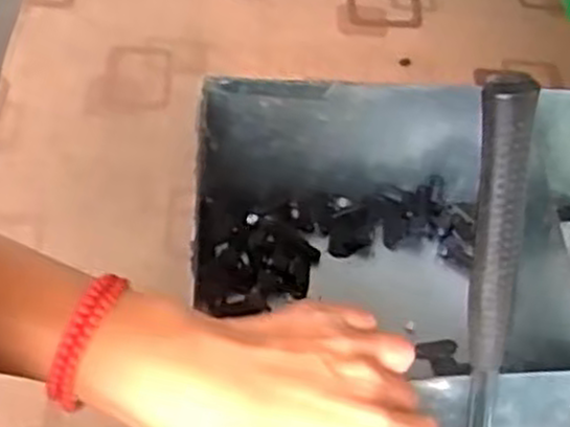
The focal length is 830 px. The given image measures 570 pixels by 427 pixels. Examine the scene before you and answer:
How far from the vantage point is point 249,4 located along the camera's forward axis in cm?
191.3

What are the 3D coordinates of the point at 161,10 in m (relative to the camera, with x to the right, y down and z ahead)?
(-0.280, -0.461, 1.926)

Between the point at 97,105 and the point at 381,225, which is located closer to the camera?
the point at 381,225

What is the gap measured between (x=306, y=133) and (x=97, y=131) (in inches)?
49.74

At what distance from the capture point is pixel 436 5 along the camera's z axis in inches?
77.28

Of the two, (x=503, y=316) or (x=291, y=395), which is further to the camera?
(x=503, y=316)

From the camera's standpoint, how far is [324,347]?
0.324m

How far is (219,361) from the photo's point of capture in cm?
30.3

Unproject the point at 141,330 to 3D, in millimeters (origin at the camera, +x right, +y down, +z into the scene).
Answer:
(-52, 42, 302)

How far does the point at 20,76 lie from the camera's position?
1787mm

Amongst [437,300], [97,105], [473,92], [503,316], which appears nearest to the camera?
[503,316]

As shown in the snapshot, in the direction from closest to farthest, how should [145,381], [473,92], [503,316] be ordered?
1. [145,381]
2. [503,316]
3. [473,92]

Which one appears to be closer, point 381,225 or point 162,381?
point 162,381

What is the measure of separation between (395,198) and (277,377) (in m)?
0.306

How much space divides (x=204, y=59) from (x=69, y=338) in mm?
1532

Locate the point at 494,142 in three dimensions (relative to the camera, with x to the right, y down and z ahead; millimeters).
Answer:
(84, -28, 329)

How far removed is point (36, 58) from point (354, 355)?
5.375 feet

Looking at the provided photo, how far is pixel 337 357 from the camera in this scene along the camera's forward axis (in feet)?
1.059

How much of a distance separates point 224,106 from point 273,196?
0.088 meters

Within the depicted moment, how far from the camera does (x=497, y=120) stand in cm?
32.4

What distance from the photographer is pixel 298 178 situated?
58.4cm

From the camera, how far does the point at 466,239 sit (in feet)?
1.909

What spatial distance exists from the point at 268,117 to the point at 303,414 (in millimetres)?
266
